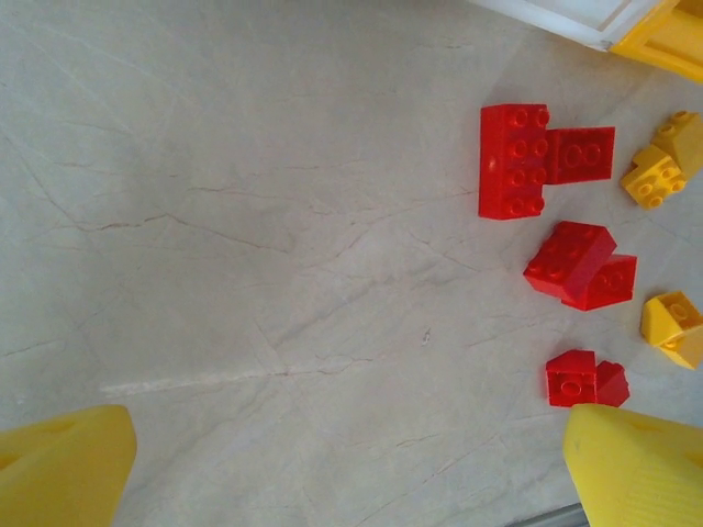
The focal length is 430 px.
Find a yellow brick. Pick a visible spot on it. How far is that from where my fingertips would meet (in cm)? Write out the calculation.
Where the fingertips would meet: at (348, 428), depth ≈ 9.3 cm
Yellow brick: at (655, 178), depth ≈ 29.2 cm
Forward = object depth - fingertip depth = 29.2 - 9.3 = 19.9 cm
Right of the fingertips ≈ 21.2 cm
Down from the fingertips ≈ -9.5 cm
Total distance = sqrt(forward^2 + right^2 + down^2) = sqrt(19.9^2 + 21.2^2 + (-9.5)^2) = 30.6 cm
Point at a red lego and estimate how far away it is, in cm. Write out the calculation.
Pixel: (513, 129)
Opposite edges: (512, 218), (515, 105)
Span in the image = sqrt((515 - 512)^2 + (218 - 105)^2) = 113 px
Real span ≈ 6.1 cm
Distance from the camera = focal length * real span / span in the image = 430 * 6.1 / 113 = 23.2 cm
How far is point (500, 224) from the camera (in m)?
0.270
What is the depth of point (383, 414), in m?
0.266
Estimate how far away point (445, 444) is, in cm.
29.2
